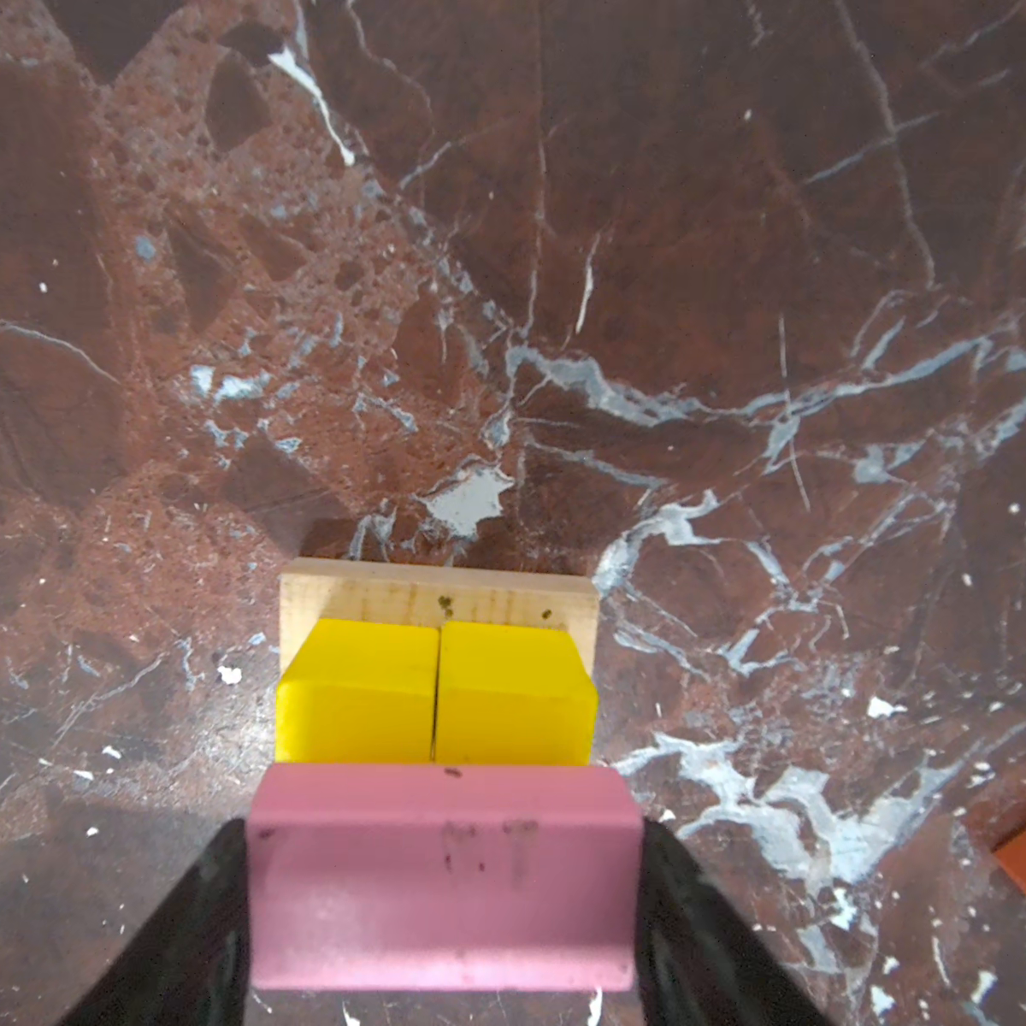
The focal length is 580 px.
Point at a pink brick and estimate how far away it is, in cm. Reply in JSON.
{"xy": [432, 878], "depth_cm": 8.9}
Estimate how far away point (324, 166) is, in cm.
13.2
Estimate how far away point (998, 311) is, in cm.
13.2
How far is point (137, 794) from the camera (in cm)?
16.6
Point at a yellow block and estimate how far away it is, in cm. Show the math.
Position in the image: (517, 707)
Opposite edges: (438, 691), (596, 700)
Apparent size = sqrt((596 - 438)**2 + (700 - 691)**2) = 158 px
Physical size ~ 2.9 cm
Depth = focal length * physical size / apparent size = 580 * 2.9 / 158 = 10.6 cm
